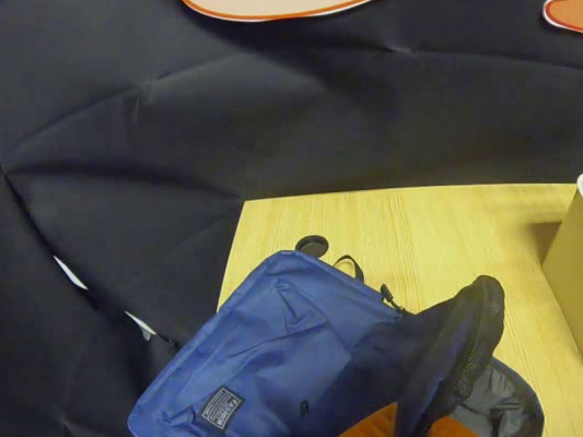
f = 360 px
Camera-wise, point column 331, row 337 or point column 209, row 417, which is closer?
Point column 209, row 417.

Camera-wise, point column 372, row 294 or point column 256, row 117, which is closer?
Point column 372, row 294.

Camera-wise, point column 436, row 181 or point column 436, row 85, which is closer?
Point column 436, row 85.

